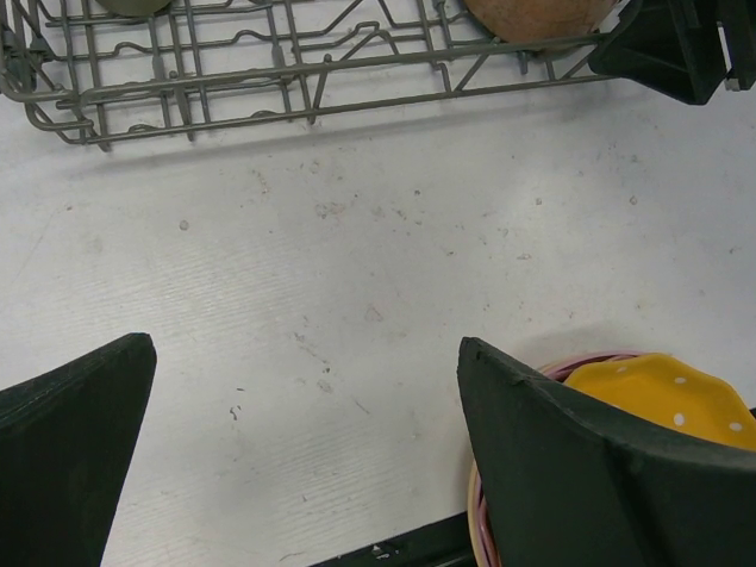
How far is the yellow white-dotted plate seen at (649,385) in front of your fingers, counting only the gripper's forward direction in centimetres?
7.6
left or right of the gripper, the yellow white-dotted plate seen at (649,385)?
right
